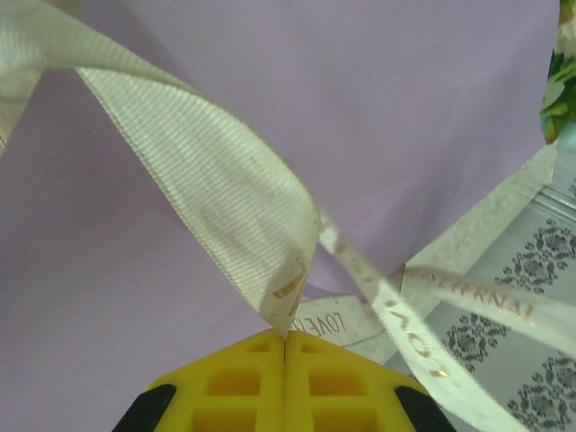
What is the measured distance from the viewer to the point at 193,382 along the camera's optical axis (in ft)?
0.21

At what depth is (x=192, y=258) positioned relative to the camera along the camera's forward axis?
0.17m

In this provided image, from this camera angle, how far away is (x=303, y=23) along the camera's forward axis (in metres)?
0.13

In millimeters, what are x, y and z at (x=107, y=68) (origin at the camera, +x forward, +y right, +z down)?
(80, -40, -34)

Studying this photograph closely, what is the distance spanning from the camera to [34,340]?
13.8 centimetres

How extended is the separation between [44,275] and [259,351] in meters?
0.09

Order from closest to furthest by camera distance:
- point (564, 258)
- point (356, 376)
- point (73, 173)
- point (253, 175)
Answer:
point (356, 376), point (253, 175), point (73, 173), point (564, 258)

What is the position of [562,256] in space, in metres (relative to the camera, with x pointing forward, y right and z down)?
(0.615, 0.492, 0.065)

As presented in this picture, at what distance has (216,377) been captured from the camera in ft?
0.23

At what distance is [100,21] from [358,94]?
0.11 meters

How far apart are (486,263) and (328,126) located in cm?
62.8

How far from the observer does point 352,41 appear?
148mm

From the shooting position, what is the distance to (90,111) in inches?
4.08

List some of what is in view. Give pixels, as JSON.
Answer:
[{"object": "lilac paper", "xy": [406, 108]}]

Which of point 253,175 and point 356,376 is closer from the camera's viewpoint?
point 356,376

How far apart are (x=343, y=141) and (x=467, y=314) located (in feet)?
1.98

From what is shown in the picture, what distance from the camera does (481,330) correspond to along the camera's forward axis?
62.4cm

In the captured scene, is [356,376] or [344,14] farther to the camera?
[344,14]
